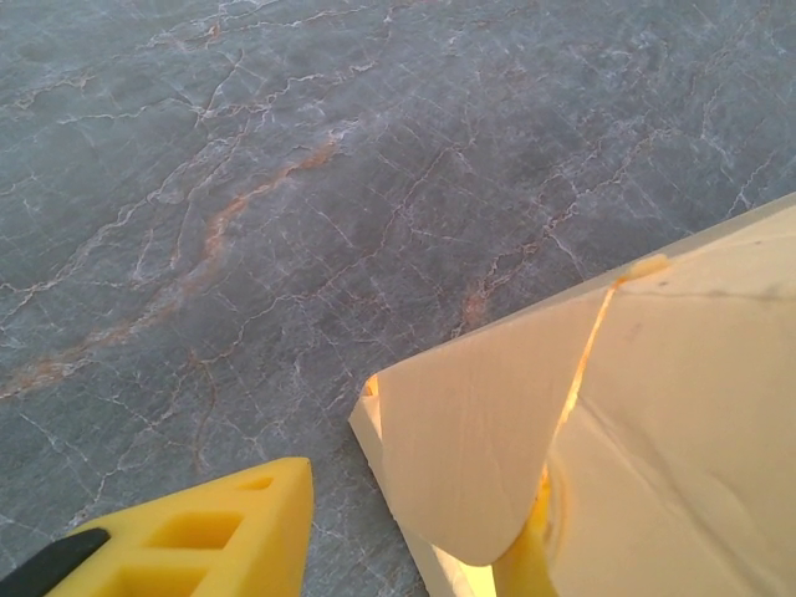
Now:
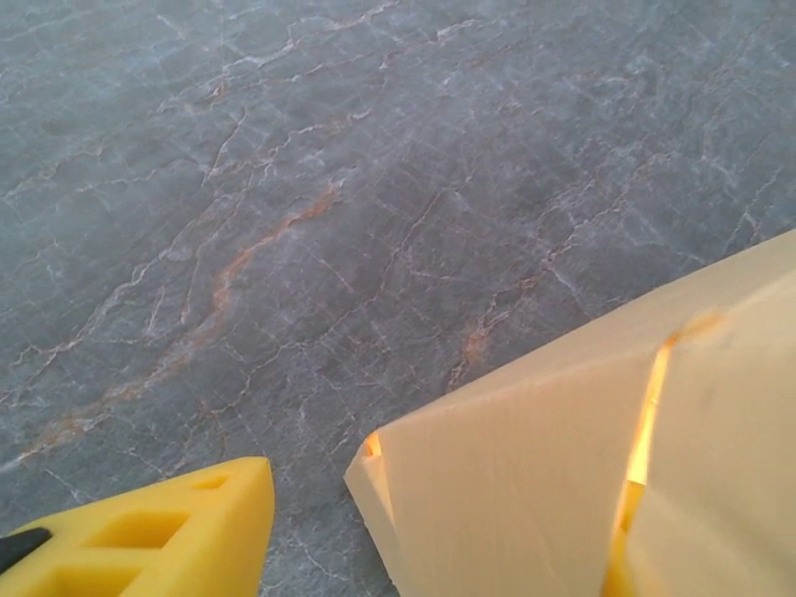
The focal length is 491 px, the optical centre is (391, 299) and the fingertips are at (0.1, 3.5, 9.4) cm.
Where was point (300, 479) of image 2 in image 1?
[293, 434]
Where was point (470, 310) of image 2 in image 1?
[471, 271]
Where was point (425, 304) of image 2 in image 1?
[426, 263]
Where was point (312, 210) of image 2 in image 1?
[312, 161]
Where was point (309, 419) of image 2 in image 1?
[304, 374]
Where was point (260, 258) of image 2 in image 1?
[256, 206]
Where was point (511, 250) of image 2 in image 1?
[513, 215]
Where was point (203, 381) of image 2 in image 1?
[193, 329]
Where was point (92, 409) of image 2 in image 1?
[72, 354]
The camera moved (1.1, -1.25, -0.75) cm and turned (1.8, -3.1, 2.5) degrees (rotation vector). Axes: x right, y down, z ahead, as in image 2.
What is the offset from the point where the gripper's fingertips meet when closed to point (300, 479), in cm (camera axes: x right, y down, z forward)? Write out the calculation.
Same point in image 1: (293, 434)
Lens distortion: small
Without the rotation = (293, 434) rotated by (-1.8, 3.1, -2.5) degrees = (326, 453)
Parallax in x = 326 - 300 = 26 px
Pixels from centre = 326 - 391 = -65 px
Depth = (focal length × move right - pixels from centre × move ahead) / parallax = (491 × 1.1 - (-65) × (-0.75)) / 26 = (540.1 - 48.75) / 26 = 491.35 / 26 = 18.9 cm
Right of the camera = (x - centre x) × depth / focal length = (300 - 391) × 18.9 / 491 = -3.5 cm
Down from the camera = (y - centre y) × depth / focal length = (479 - 299) × 18.9 / 491 = 6.9 cm
From the fingertips = (right, down, depth) - fingertips = (-3.5, 6.9, 18.9) - (0.1, 3.5, 9.4) = (-3.6, 3.4, 9.5) cm
Between the fingers? no
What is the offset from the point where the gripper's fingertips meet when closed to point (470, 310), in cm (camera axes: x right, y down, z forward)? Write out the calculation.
Same point in image 1: (471, 271)
Lens distortion: small
Without the rotation = (471, 271) rotated by (-1.8, 3.1, -2.5) degrees = (497, 282)
Parallax in y = 282 - 310 = -28 px
Pixels from centre = 282 - 299 = -17 px
Depth = (focal length × move down - pixels from centre × move ahead) / parallax = (491 × (-1.25) - (-17) × (-0.75)) / (-28) = (-613.75 - 12.75) / (-28) = -626.5 / (-28) = 22.4 cm
Right of the camera = (x - centre x) × depth / focal length = (470 - 391) × 22.4 / 491 = 3.6 cm
Down from the camera = (y - centre y) × depth / focal length = (310 - 299) × 22.4 / 491 = 0.5 cm
From the fingertips = (right, down, depth) - fingertips = (3.6, 0.5, 22.4) - (0.1, 3.5, 9.4) = (3.5, -3.0, 13.0) cm
Between the fingers? no
